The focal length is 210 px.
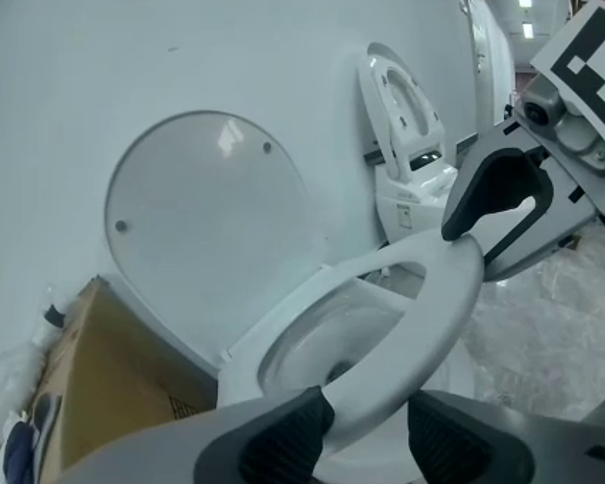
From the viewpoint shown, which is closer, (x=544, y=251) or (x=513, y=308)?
(x=544, y=251)

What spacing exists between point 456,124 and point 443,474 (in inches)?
86.94

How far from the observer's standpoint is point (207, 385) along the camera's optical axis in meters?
0.448

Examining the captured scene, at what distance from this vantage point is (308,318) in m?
0.462

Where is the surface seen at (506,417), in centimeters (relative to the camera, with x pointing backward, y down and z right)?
(-3.1, 5.2, 5.8)

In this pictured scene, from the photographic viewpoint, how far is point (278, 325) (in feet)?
1.390

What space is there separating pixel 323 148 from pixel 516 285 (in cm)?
100.9

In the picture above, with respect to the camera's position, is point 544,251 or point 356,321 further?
point 356,321

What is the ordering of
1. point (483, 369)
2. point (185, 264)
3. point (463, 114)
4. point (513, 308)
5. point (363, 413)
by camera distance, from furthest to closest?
point (463, 114) → point (513, 308) → point (483, 369) → point (185, 264) → point (363, 413)

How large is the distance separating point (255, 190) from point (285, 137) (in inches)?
13.93

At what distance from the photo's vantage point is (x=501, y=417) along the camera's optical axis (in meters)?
0.033

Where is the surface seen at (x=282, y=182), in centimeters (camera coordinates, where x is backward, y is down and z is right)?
(-44.2, -11.7, -4.1)

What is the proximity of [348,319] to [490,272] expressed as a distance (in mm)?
420

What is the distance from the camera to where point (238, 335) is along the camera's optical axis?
0.413 metres

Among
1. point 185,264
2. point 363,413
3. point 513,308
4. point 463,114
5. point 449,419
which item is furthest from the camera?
point 463,114

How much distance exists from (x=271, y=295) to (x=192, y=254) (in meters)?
0.173

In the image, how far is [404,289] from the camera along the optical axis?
90.3cm

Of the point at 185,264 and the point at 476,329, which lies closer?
the point at 185,264

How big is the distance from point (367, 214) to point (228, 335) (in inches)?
31.41

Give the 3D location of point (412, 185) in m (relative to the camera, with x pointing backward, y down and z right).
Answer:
(-0.744, -0.228, 0.400)

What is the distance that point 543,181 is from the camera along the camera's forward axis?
0.273 ft

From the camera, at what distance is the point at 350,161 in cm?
86.2

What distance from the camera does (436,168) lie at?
2.603 feet
